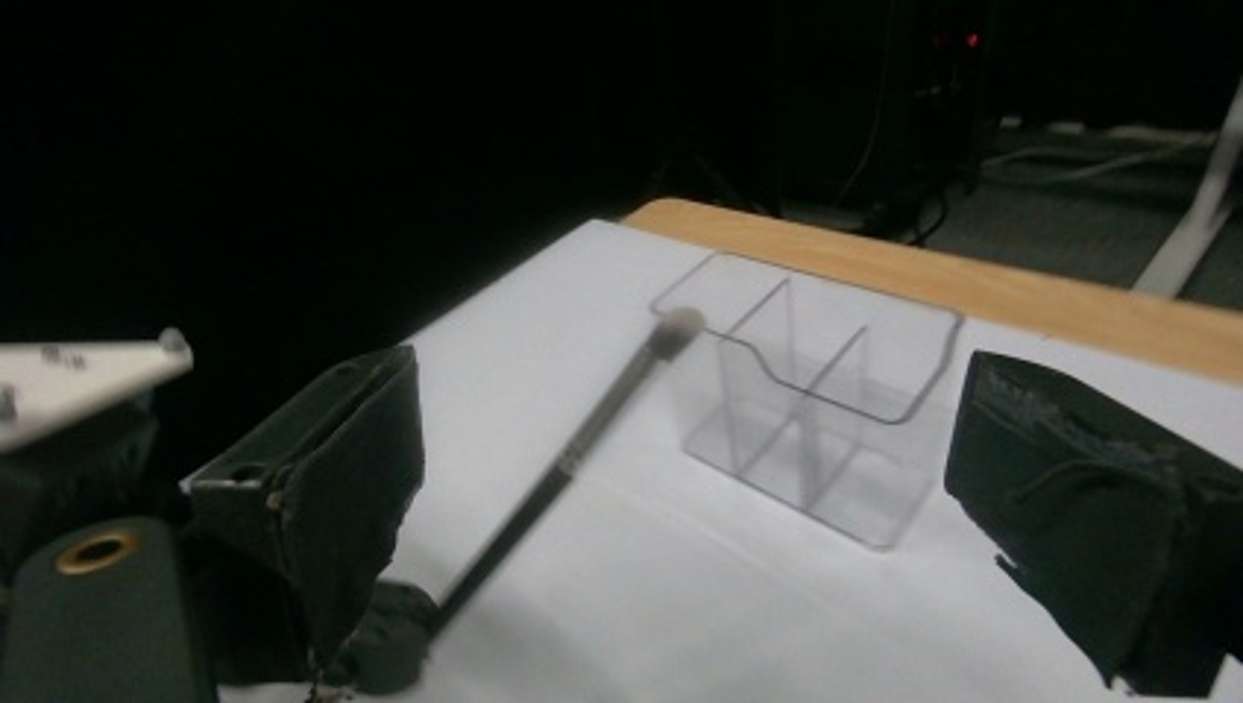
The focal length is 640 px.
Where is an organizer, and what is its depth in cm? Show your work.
Position in the image: (848, 376)
Edges: (769, 494), (824, 278)
Size in the image = sqrt((824 - 769)**2 + (494 - 278)**2) = 223 px
Real size ~ 11.2 cm
Distance from the camera = focal length * real size / size in the image = 640 * 11.2 / 223 = 32.1 cm
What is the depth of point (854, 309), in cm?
29.7
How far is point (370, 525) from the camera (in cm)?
7.6
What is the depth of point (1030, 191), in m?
1.681
